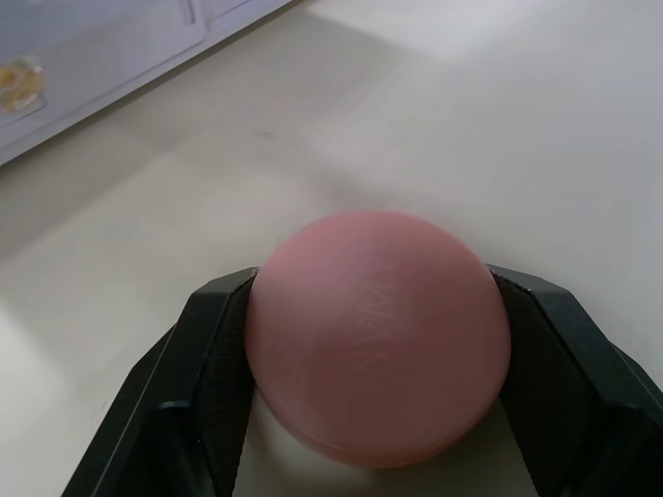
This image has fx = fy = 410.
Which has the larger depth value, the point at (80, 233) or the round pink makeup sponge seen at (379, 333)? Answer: the point at (80, 233)
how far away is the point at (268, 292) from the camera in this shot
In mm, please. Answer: 82 millimeters
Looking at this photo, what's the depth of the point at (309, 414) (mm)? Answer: 70 millimeters
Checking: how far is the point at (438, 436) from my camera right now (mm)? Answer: 68 millimeters
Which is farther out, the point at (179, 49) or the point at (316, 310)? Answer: the point at (179, 49)
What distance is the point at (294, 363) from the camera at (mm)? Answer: 73 millimeters
